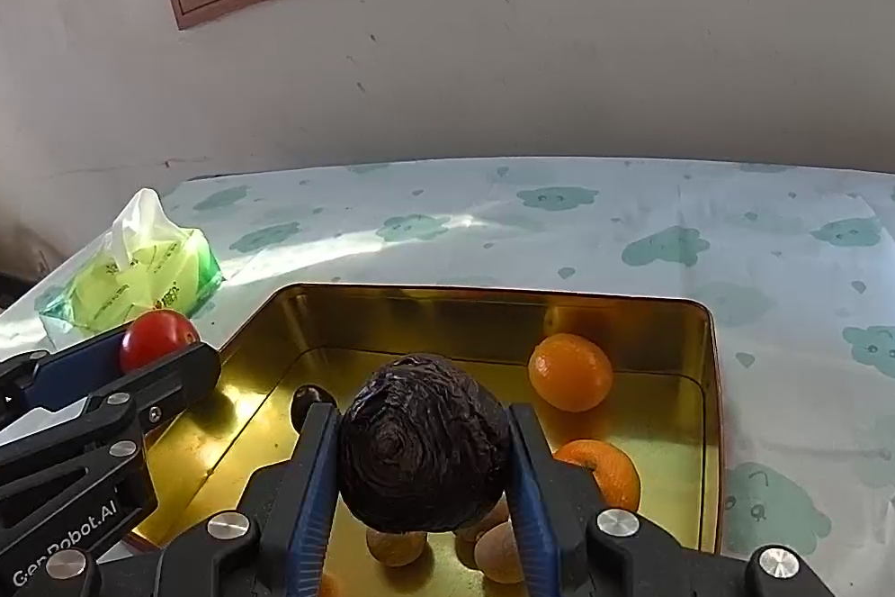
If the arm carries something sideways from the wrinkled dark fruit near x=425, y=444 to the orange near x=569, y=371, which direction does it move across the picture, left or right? right
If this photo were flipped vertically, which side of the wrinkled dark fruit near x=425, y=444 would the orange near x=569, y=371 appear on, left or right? right
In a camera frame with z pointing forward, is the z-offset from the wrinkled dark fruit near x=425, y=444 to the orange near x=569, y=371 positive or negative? positive
